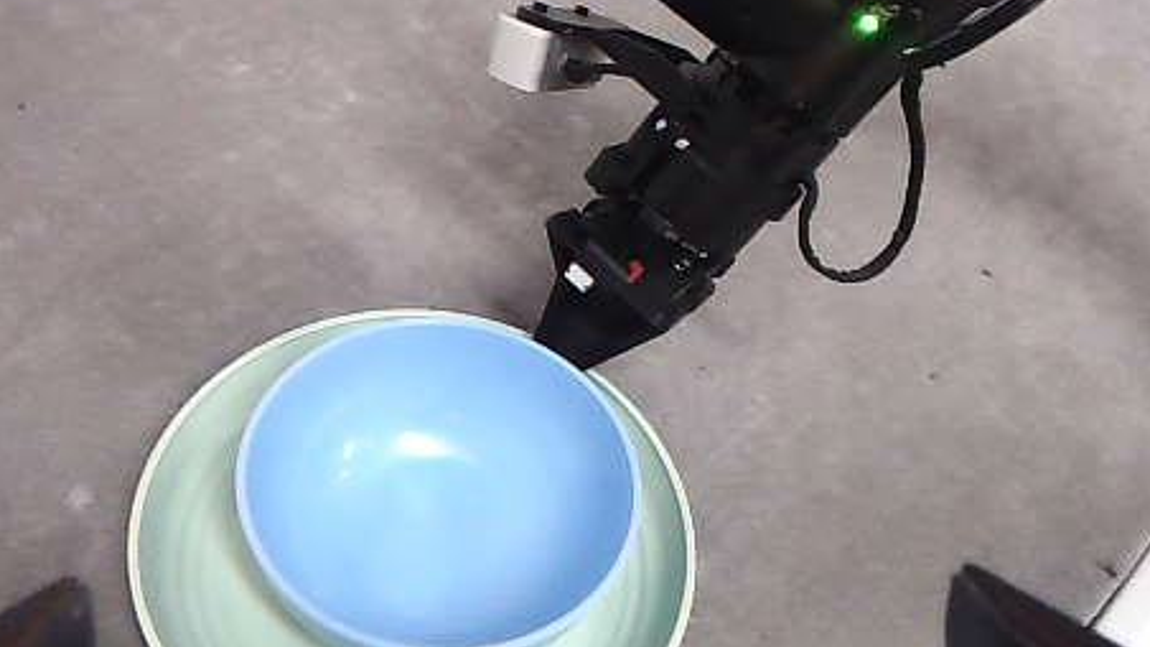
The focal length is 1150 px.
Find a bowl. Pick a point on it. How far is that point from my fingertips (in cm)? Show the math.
Where the fingertips would meet: pixel (534, 605), depth ≈ 12.3 cm
Bowl: pixel (436, 492), depth ≈ 44.3 cm
Ahead = object depth − fingertip depth = 44.3 − 12.3 = 32.0 cm
Right of the fingertips ≈ -3.5 cm
Down from the fingertips ≈ 3.4 cm
Total distance = √(ahead² + right² + down²) = √(32.0² + (-3.5)² + 3.4²) = 32.4 cm
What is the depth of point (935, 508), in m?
0.479
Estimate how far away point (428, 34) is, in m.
0.633
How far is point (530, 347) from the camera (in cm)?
44.4
